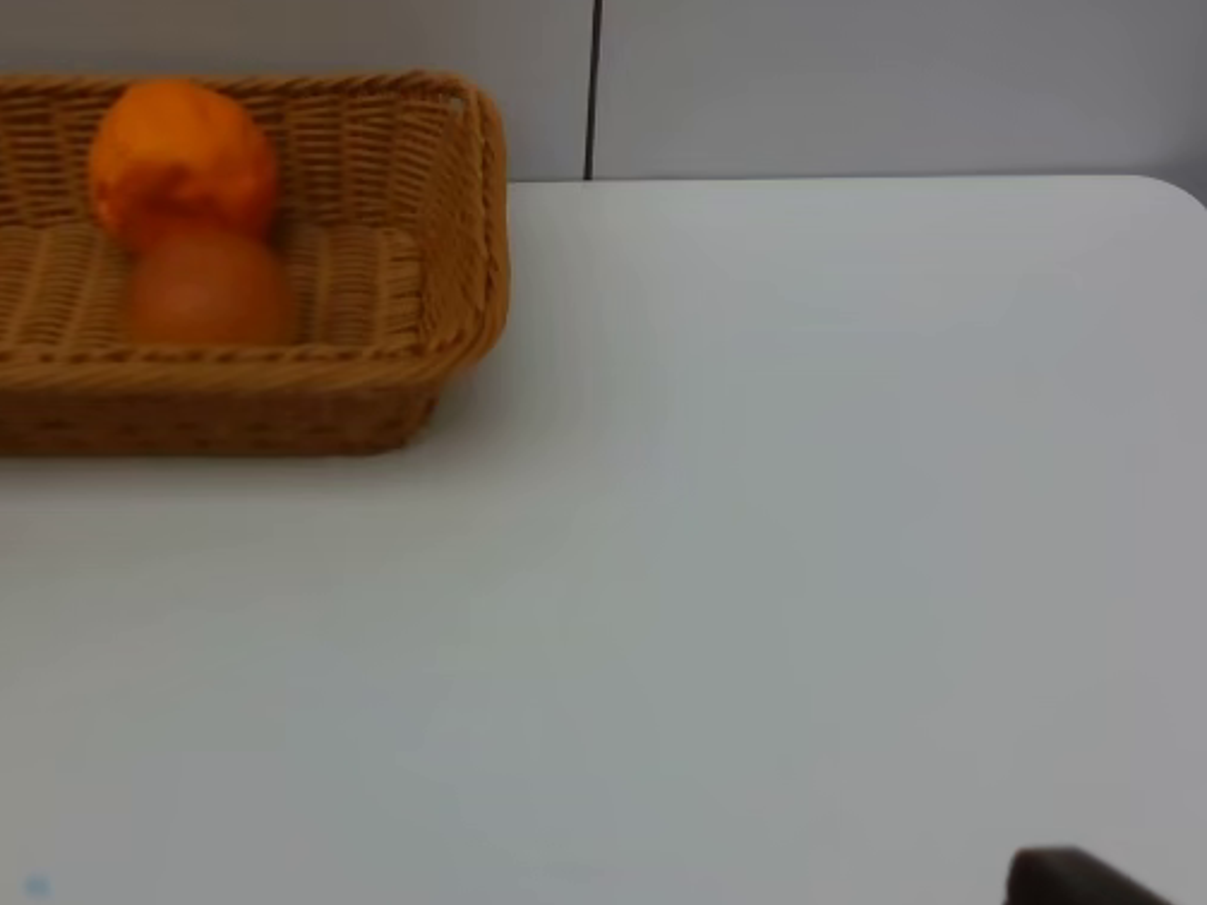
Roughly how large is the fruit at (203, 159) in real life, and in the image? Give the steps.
Real size ≈ 7.2 cm
Endpoints: (90, 171), (271, 153)
Size in pixels = √((271 − 90)² + (171 − 153)²) = 182 px
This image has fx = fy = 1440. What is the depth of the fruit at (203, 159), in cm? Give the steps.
Depth = focal length × real size / size in pixels = 1440 × 7.2 / 182 = 57.0 cm
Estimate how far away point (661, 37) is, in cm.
63.0
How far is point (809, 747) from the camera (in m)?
0.456
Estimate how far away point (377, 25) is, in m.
0.629
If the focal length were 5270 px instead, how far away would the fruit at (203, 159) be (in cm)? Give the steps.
Depth = focal length × real size / size in pixels = 5270 × 7.2 / 182 = 208.5 cm
